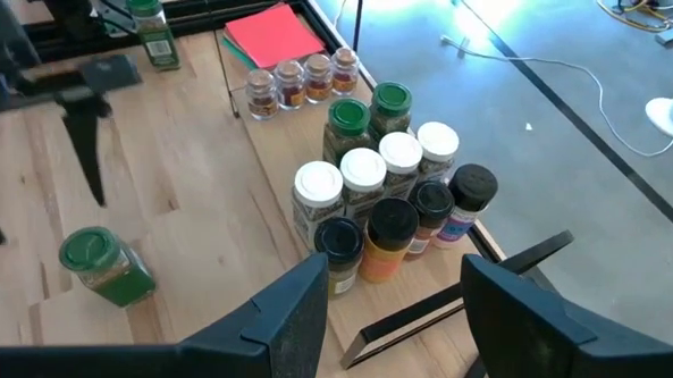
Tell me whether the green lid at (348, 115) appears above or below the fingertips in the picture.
The green lid at (348, 115) appears above the fingertips in the picture.
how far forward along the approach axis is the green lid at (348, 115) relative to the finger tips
30.0 centimeters ahead.
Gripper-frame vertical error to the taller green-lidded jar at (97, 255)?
You'd move 10.0 centimeters down.
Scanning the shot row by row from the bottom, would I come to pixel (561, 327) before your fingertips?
Yes.
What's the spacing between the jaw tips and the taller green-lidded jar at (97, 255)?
approx 32.8 centimeters
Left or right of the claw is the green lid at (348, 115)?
Left.
